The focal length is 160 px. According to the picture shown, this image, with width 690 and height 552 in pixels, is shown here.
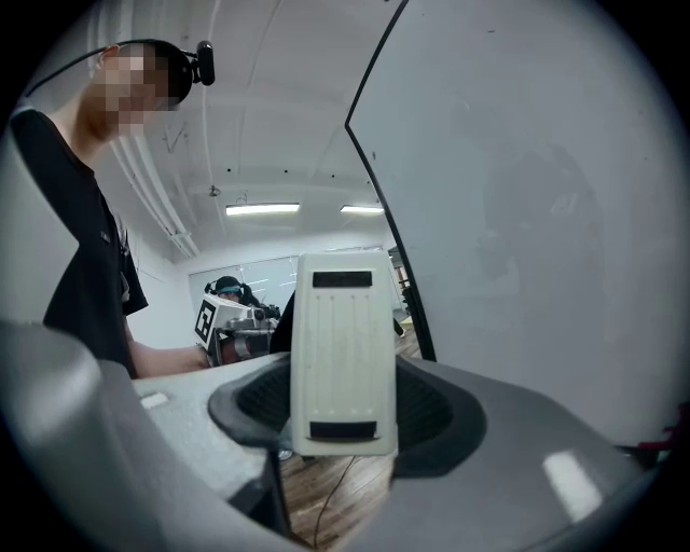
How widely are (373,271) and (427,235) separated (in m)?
0.286

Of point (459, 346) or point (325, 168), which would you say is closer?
point (459, 346)

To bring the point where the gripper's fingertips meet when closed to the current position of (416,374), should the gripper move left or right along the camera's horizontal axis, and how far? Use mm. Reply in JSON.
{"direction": "right", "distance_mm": 41}

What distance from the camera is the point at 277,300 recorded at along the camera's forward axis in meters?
3.749

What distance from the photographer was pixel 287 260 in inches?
162.68

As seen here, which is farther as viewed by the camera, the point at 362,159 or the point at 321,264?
the point at 362,159

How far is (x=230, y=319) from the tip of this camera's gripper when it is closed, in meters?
0.191

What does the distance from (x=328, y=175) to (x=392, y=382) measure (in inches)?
166.36

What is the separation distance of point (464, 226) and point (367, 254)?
0.823 feet

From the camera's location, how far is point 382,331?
0.277 ft

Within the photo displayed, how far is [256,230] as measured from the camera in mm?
3913

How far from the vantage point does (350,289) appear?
9.5 cm

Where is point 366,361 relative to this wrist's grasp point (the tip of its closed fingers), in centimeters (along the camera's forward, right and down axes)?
(-2.8, 1.9, -0.7)

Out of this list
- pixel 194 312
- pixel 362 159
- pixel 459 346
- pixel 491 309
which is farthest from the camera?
pixel 194 312

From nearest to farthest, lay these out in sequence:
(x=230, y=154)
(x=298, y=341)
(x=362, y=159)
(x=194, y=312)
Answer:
(x=298, y=341) → (x=362, y=159) → (x=230, y=154) → (x=194, y=312)

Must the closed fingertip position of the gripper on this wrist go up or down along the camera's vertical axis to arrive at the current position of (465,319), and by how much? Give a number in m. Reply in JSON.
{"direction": "down", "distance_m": 0.037}

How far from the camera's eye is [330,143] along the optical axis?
8.837 ft

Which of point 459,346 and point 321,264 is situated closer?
point 321,264

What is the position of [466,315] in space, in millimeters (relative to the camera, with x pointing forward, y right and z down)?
(269, 239, 81)

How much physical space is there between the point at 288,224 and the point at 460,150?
4.662 meters

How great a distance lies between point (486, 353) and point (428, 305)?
16.3cm

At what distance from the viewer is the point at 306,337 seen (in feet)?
0.272

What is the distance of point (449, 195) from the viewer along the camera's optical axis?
9.82 inches

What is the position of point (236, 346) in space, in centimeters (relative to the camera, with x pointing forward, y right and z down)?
(18.9, -14.7, 10.0)

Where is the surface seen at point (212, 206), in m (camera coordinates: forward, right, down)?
(2.863, -2.882, -1.491)

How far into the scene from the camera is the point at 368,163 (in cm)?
43.5

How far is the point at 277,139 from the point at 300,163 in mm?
743
